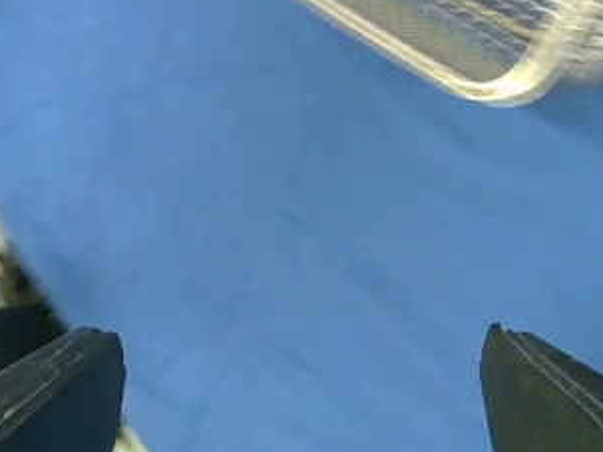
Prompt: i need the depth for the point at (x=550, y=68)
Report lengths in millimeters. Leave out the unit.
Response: 245

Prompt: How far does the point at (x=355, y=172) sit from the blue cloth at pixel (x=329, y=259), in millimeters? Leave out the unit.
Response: 48

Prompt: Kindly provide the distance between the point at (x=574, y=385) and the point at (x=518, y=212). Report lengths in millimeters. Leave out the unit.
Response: 229

